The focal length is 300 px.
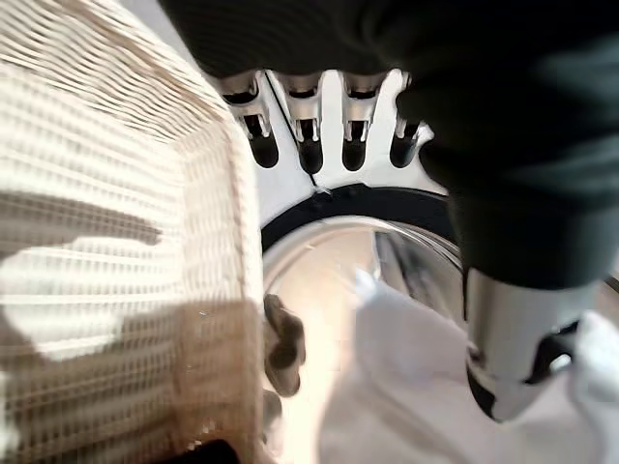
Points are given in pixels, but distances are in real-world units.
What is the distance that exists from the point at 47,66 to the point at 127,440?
24.8 cm

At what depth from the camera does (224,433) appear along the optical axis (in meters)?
0.219

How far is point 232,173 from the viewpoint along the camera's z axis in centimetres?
26.8

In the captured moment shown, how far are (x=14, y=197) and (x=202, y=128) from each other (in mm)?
143

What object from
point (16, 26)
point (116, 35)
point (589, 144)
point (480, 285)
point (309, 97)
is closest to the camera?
point (589, 144)

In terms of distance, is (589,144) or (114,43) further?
(114,43)

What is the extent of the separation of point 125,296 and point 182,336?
59 mm

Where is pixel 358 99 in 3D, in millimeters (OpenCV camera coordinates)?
(18, -62, 125)

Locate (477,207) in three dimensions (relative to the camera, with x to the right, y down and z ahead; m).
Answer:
(0.032, -0.008, 0.060)

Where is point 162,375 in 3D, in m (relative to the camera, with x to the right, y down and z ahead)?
(-0.117, 0.097, 0.233)

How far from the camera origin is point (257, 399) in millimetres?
223

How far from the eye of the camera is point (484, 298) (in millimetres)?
72

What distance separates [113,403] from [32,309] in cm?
7.8

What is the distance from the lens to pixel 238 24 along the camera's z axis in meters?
0.065

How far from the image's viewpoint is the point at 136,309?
223mm

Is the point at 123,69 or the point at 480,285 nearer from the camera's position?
the point at 480,285

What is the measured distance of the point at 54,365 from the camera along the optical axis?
6.82 inches

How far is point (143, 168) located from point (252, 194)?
8.9 cm

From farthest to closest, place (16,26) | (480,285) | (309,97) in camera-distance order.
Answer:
(16,26)
(309,97)
(480,285)

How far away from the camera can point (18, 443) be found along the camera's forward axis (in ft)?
0.501

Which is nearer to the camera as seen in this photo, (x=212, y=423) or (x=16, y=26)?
(x=16, y=26)

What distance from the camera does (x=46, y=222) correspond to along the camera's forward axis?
0.599 feet

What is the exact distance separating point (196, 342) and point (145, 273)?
0.069 meters
